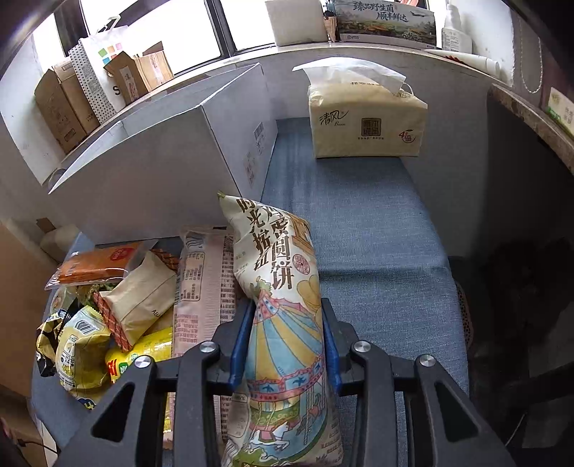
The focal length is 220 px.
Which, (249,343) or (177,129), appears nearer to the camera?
(249,343)

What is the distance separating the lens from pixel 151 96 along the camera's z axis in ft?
0.95

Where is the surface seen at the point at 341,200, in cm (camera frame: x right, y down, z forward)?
(5.6, -4.5, 20.1)

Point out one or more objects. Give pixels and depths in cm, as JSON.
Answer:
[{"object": "tissue pack", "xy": [366, 119], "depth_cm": 19.2}, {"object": "white box", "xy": [161, 162], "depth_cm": 13.7}]

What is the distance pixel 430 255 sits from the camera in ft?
0.49

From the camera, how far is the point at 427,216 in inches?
6.85

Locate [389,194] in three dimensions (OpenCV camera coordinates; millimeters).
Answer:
(105, -53, 195)

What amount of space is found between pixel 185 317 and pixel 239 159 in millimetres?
125

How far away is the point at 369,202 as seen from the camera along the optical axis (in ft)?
0.64

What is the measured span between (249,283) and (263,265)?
0.01 m

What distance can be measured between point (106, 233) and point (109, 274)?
106 mm

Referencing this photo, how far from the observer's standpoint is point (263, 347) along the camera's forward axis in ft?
0.27

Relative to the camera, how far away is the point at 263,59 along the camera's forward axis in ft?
0.82

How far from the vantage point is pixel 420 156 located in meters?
0.35

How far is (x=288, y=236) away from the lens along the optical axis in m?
0.12

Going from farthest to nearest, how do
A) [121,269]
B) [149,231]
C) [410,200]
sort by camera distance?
[149,231], [410,200], [121,269]

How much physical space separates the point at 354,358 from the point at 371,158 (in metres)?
0.23

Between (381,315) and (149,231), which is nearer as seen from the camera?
(381,315)
